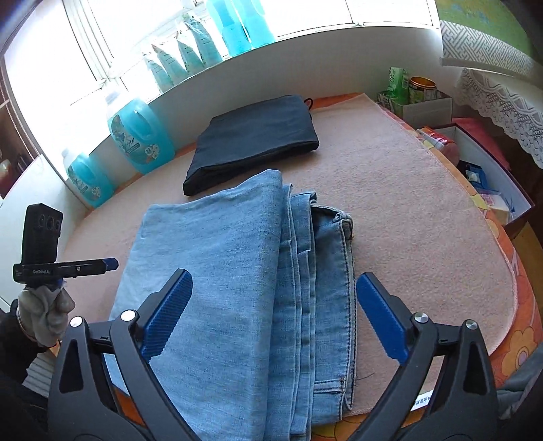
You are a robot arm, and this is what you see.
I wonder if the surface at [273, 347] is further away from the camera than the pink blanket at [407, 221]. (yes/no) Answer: no
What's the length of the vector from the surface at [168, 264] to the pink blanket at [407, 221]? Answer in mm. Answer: 252 mm
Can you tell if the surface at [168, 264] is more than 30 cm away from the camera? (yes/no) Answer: no
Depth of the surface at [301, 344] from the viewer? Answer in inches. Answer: 4.9 in
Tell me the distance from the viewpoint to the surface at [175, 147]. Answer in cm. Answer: 56.9 cm
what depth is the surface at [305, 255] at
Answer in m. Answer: 0.157 m
